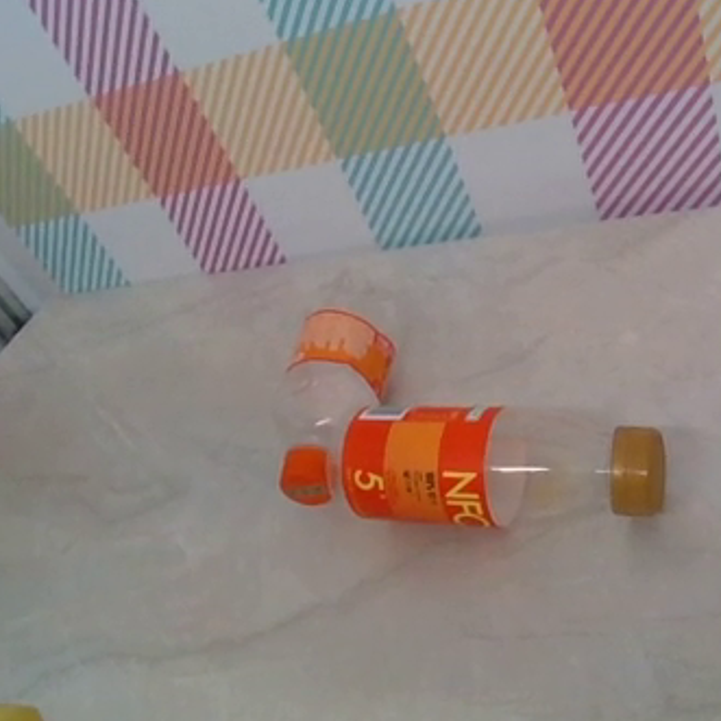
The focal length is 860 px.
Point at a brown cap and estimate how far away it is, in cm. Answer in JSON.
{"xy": [637, 447], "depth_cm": 38.7}
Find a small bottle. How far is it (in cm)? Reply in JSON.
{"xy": [454, 465], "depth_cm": 39.1}
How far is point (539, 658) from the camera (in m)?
0.37
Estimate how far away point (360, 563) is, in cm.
44.3
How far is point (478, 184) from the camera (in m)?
0.60
